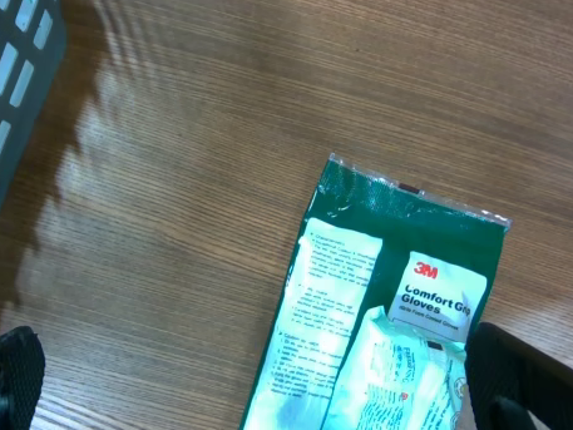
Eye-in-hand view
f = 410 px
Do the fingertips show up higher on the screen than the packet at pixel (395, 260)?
No.

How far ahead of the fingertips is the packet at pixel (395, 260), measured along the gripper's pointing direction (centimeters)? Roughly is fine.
16 cm.

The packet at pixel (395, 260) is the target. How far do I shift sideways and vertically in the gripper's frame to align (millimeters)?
Right 94 mm / down 81 mm.

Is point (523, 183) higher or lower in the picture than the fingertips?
Higher.

